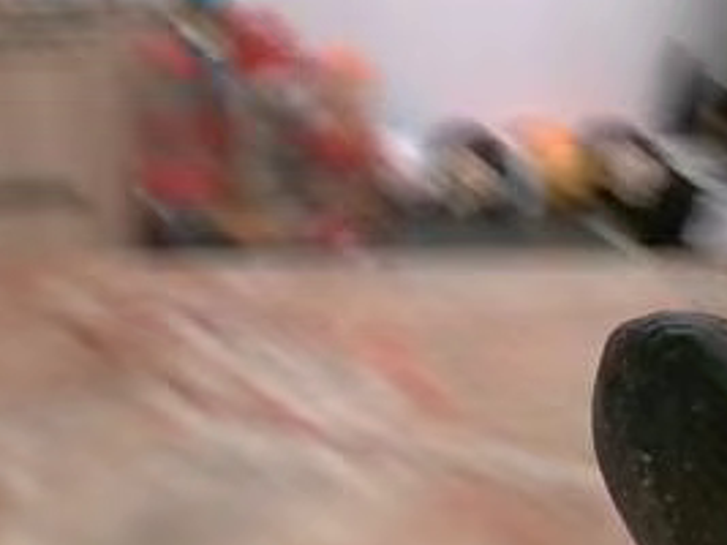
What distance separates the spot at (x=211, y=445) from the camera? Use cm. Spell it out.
sixty-two centimetres
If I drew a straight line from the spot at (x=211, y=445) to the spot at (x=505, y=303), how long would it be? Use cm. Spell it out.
thirty-four centimetres
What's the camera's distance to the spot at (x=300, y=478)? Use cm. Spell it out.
fifty-nine centimetres
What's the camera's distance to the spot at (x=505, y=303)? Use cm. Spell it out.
eighty-nine centimetres
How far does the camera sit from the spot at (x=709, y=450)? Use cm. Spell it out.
nine centimetres
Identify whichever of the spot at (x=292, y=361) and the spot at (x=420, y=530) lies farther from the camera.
the spot at (x=292, y=361)
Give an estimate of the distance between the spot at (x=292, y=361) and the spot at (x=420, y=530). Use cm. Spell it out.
twenty-four centimetres
